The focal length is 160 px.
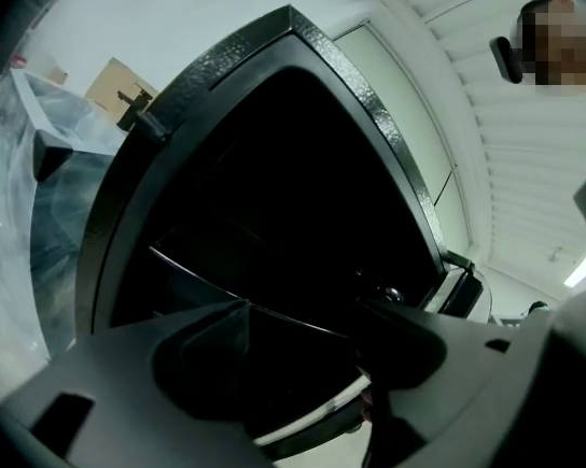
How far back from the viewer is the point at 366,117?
0.083 meters

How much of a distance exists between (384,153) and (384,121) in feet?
0.076

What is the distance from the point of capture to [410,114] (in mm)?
954

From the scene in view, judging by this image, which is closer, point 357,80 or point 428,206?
point 357,80

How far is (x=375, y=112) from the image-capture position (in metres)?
0.083

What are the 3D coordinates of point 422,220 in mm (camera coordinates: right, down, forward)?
(128, -12, 132)

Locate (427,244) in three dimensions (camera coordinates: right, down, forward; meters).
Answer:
(0.150, 0.015, 0.150)

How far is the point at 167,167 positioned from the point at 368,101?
0.402 ft

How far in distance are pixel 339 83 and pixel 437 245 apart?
0.679ft

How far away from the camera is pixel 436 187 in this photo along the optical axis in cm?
127.5

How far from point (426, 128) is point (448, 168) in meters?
0.618

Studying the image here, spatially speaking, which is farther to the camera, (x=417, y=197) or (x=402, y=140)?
(x=417, y=197)

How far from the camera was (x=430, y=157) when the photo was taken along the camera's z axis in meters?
1.140

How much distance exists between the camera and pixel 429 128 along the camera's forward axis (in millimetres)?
1046

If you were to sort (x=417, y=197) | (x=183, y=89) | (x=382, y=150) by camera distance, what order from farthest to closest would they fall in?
(x=417, y=197) → (x=382, y=150) → (x=183, y=89)

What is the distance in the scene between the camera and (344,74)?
0.069 m

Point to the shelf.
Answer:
(295, 321)

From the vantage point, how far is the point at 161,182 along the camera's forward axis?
0.208 feet
